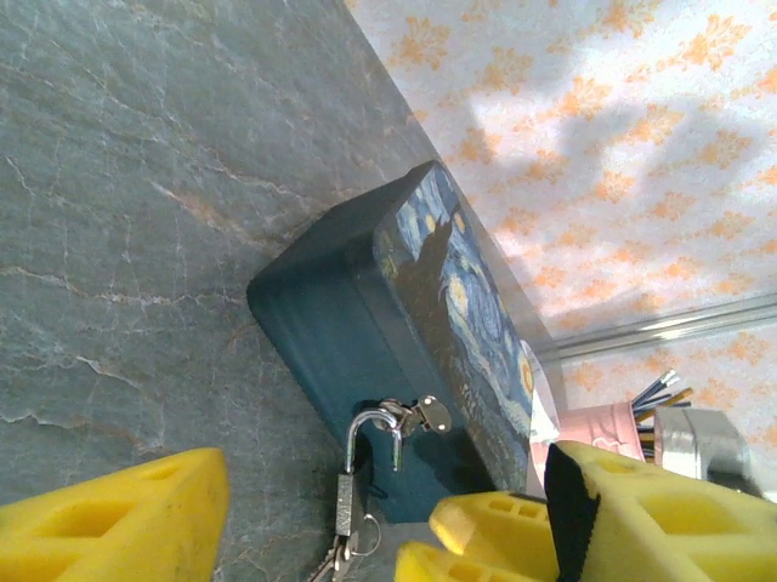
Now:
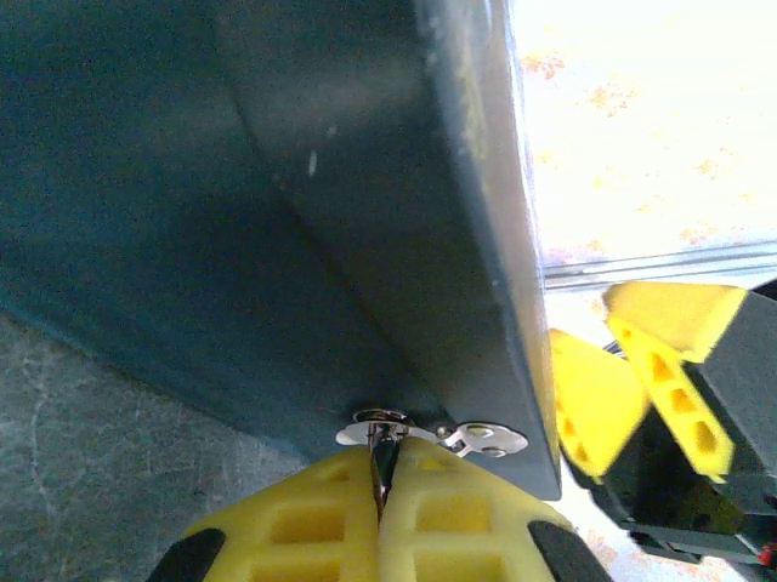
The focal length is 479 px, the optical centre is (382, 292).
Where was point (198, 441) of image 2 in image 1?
[312, 448]
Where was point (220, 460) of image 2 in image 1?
[322, 458]
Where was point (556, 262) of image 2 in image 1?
[607, 325]
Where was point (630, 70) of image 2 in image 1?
[619, 168]
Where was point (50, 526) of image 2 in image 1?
[264, 469]
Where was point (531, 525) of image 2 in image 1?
on the gripper
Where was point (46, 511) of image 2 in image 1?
[262, 463]
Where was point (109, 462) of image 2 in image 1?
[280, 450]
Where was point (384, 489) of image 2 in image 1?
on the gripper
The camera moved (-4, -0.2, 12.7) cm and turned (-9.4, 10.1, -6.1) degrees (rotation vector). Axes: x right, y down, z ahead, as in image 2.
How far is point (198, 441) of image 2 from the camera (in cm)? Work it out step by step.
Same point in image 1: (312, 448)
Lens distortion: small
Corrected for the turn = (312, 448) rotated by (9.4, -10.1, 6.1) degrees = (215, 357)
Disparity in y = 357 - 441 = -84 px
Pixels from centre = 357 - 292 = 65 px
Depth = (focal length · move down - pixels from centre · move ahead) / disparity = (479 · (-0.2) - 65 · 12.7) / (-84) = (-95.8 - 825.5) / (-84) = -921.3 / (-84) = 11.0 cm
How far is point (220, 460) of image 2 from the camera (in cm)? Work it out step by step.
Same point in image 1: (322, 458)
Lens distortion: small
Corrected for the turn = (322, 458) rotated by (9.4, -10.1, 6.1) degrees = (224, 367)
Disparity in y = 367 - 460 = -93 px
Pixels from centre = 367 - 292 = 75 px
Depth = (focal length · move down - pixels from centre · move ahead) / disparity = (479 · (-0.2) - 75 · 12.7) / (-93) = (-95.8 - 952.5) / (-93) = -1048.3 / (-93) = 11.3 cm
